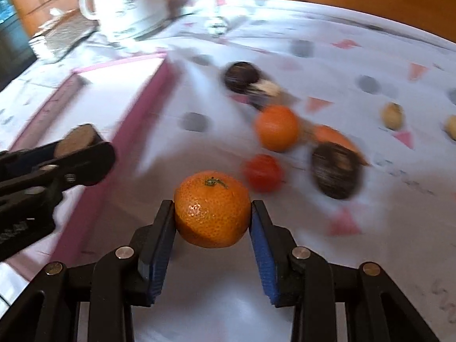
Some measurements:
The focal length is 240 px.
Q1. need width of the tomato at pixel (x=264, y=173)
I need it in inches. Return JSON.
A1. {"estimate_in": 1.0}

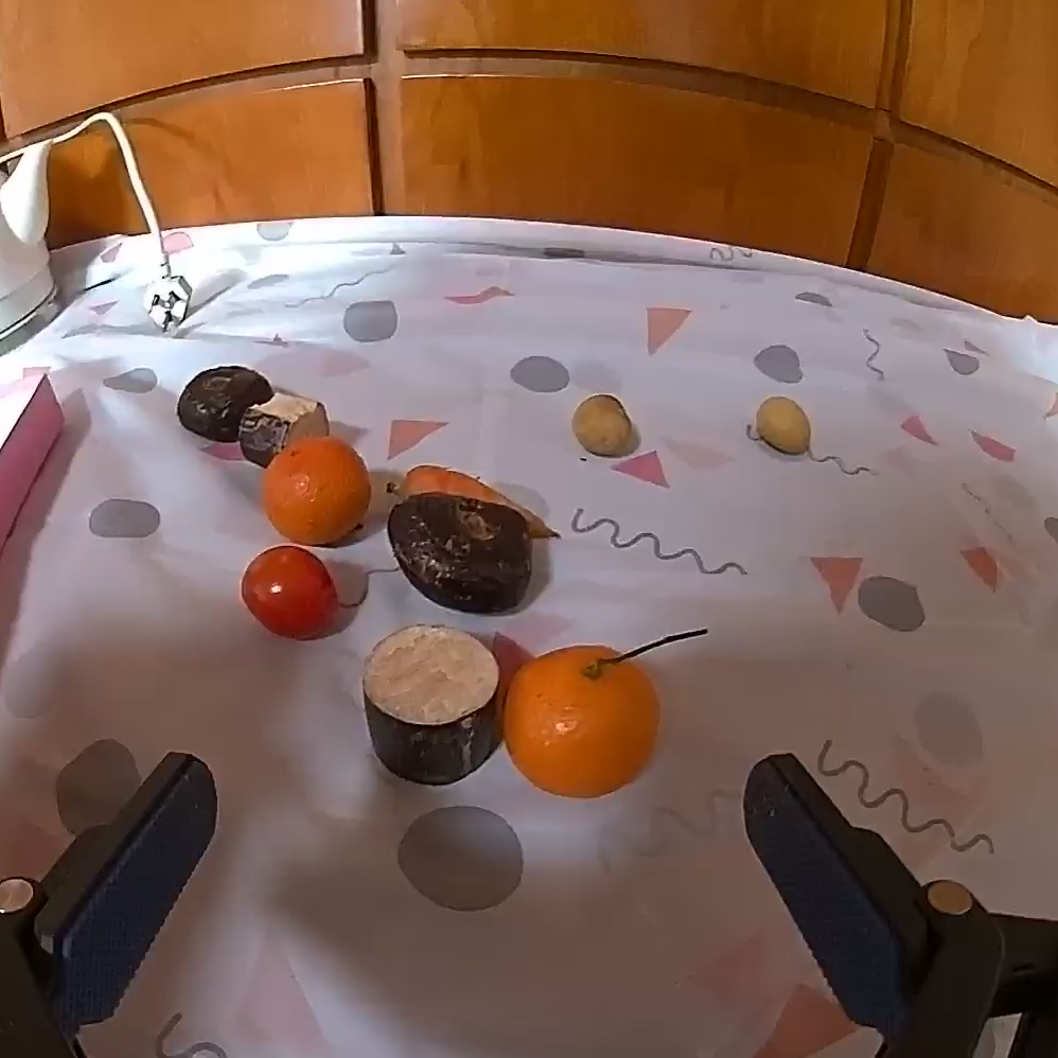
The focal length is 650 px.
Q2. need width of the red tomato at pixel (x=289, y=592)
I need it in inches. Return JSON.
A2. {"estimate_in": 1.2}

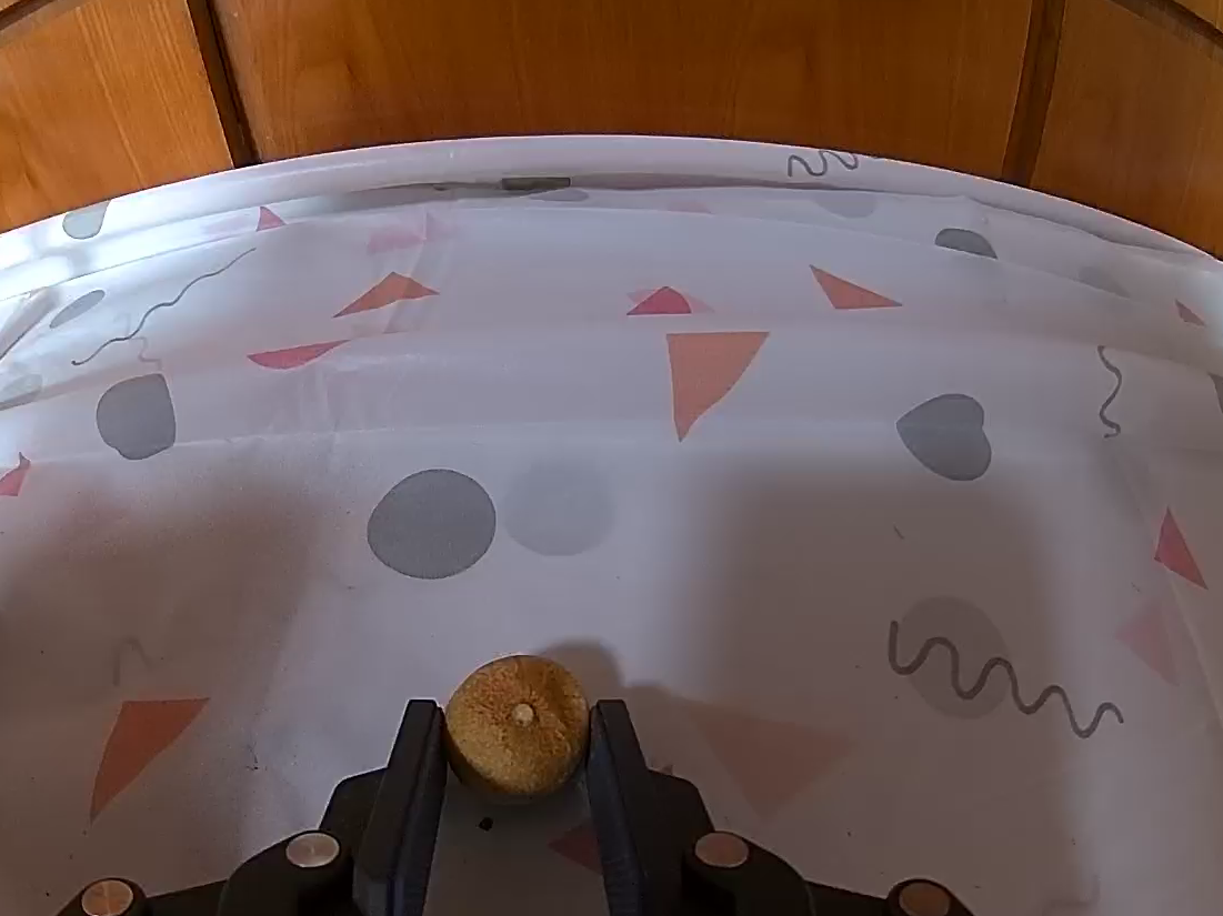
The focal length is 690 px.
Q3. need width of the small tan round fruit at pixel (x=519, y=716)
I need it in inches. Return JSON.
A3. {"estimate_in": 0.9}

